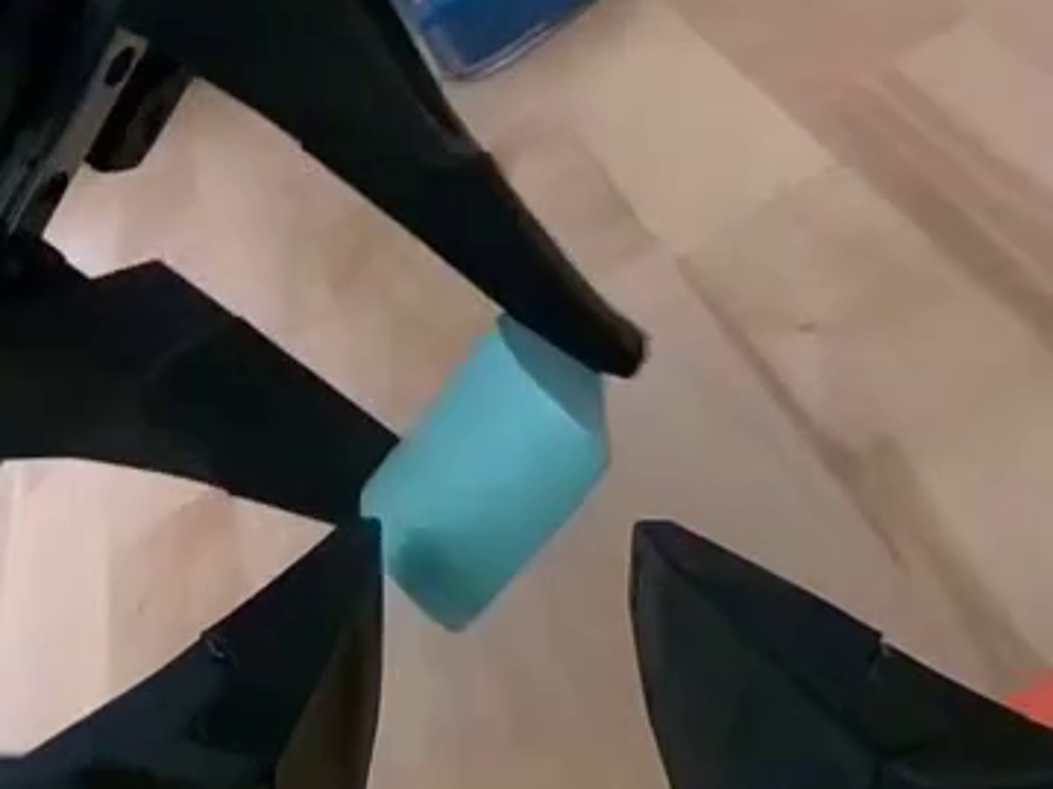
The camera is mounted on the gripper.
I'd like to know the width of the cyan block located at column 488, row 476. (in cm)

2.2 centimetres

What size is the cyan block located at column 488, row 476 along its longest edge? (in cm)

3.5 centimetres

